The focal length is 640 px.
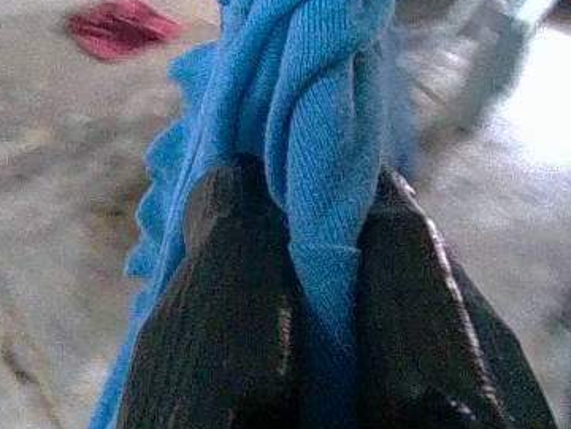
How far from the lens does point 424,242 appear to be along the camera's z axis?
0.07 m

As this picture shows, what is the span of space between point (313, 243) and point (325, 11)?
0.093 feet

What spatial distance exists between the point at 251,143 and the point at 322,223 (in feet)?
0.07

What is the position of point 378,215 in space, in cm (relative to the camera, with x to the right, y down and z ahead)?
(1.1, 0.0, 7.4)

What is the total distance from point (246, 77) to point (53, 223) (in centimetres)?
96.0

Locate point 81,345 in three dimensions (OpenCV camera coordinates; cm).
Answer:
(-27.8, 17.8, 86.8)

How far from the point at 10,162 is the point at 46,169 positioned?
0.06 meters

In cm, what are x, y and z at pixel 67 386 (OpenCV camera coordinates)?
(-28.5, 22.4, 83.4)

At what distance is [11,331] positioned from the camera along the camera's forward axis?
85.9cm

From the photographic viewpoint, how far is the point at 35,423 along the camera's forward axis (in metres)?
0.80

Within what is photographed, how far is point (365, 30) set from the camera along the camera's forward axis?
0.256 feet

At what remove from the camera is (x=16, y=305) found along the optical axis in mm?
881

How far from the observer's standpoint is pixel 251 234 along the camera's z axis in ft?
0.23

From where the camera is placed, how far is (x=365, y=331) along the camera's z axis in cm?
6.4

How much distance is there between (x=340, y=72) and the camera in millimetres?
75

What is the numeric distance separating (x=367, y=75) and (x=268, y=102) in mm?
13

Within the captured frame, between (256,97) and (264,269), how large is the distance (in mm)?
27

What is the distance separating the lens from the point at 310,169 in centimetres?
7.0
